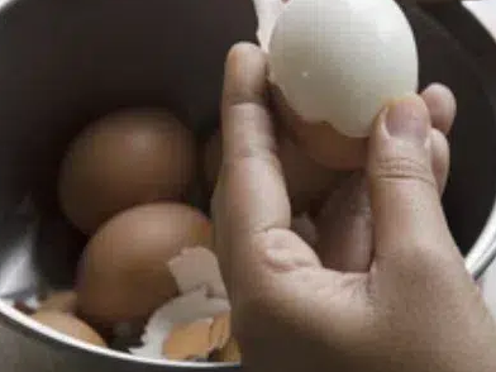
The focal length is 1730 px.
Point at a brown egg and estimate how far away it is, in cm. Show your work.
Location: (124, 166)
Endpoints: (60, 200), (190, 132)
Apparent span = √((190 - 60)² + (200 - 132)²) = 147 px
True span ≈ 5.1 cm
Distance = focal length × true span / apparent span = 1730 × 5.1 / 147 = 60.0 cm
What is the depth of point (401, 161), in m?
0.463
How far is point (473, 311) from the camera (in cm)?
44.9
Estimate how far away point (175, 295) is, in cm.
55.8
